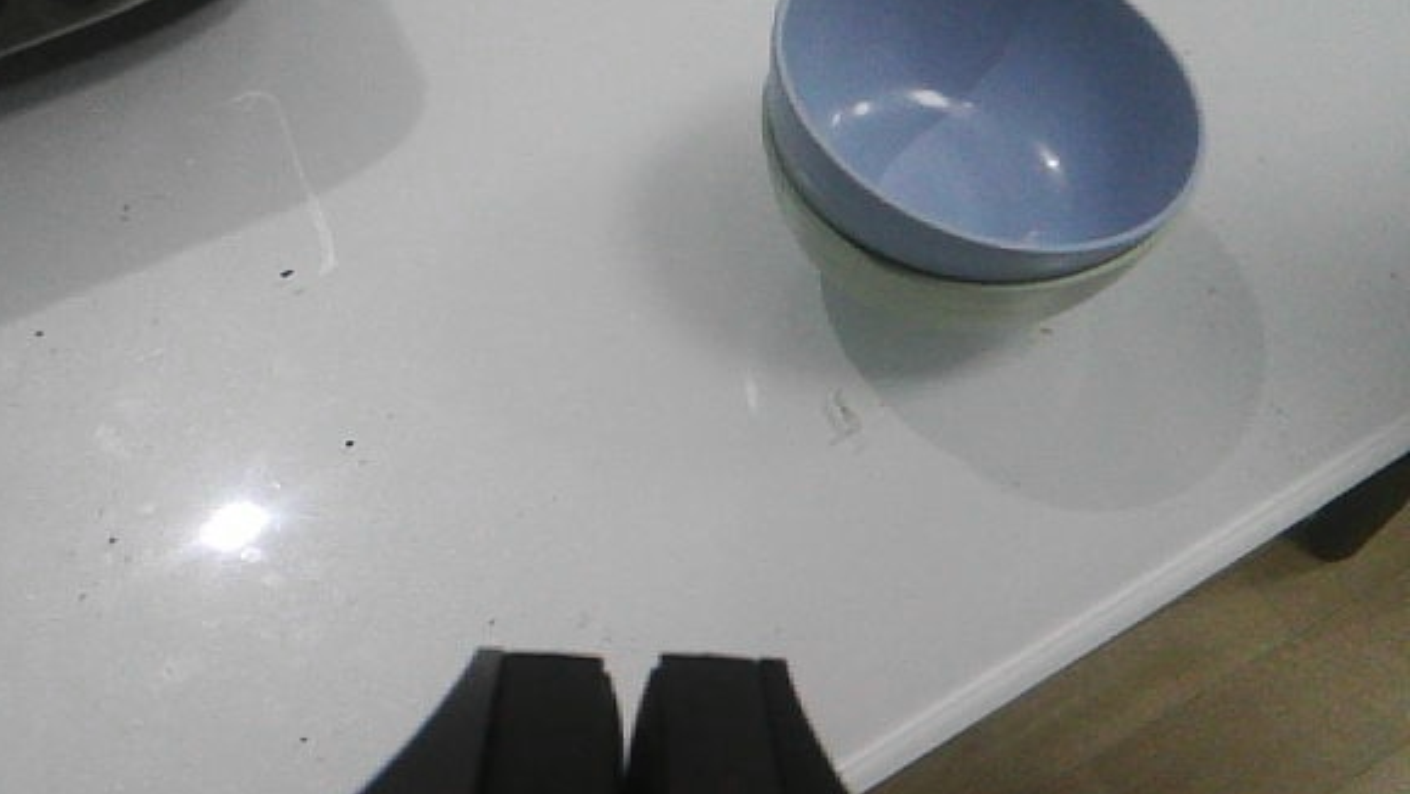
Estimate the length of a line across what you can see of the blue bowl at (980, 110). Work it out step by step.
Actual span: about 13.2 cm
Edges: (765, 110), (1196, 110)
Apparent span = 1196 - 765 = 431 px
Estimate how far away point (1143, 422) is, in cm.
38.2
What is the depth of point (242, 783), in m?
0.34
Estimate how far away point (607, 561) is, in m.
0.37
